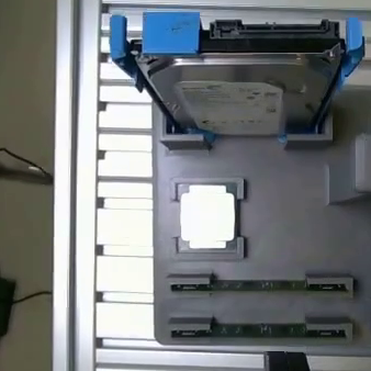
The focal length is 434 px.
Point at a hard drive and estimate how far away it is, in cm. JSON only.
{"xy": [230, 89], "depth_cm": 23.8}
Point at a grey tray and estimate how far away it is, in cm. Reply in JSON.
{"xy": [276, 225], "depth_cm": 35.1}
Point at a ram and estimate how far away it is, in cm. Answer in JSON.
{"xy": [261, 329], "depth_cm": 35.4}
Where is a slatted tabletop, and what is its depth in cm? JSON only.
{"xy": [125, 304], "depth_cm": 36.4}
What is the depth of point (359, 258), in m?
0.350
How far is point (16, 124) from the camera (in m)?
1.200
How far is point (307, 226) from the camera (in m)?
0.350
